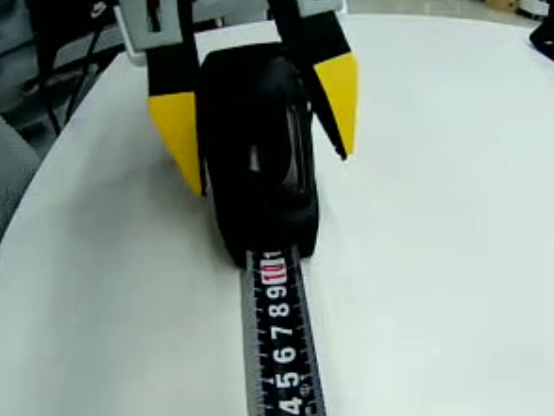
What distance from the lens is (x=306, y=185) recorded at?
0.535ft

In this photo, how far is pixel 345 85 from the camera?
0.174 meters

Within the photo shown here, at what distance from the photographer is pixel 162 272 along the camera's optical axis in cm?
18.6

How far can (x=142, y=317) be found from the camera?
16.7 centimetres

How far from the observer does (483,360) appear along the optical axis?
0.440 ft

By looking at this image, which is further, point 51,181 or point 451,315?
point 51,181

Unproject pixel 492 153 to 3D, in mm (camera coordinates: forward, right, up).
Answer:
(239, 142, 42)

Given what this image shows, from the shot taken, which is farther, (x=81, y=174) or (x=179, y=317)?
(x=81, y=174)

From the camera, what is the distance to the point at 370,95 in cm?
30.9

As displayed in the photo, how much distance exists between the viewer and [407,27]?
18.38 inches

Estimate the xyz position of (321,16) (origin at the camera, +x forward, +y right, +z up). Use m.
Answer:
(0.166, 0.019, 0.088)

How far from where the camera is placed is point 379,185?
0.219m

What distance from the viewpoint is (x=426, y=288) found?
0.163 meters

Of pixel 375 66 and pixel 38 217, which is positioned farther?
pixel 375 66

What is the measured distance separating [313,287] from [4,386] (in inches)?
6.11

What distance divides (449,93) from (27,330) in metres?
0.343

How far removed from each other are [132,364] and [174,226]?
0.081 metres

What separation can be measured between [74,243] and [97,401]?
0.104 m

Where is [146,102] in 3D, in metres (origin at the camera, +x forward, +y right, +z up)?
(0.343, -0.117, 0.099)

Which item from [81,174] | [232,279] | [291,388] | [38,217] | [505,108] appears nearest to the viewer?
[291,388]

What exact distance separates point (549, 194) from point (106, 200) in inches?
10.79

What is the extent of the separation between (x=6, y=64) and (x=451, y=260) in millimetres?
1372

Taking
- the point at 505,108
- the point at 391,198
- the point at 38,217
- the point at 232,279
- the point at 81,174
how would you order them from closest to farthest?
the point at 232,279, the point at 391,198, the point at 38,217, the point at 81,174, the point at 505,108
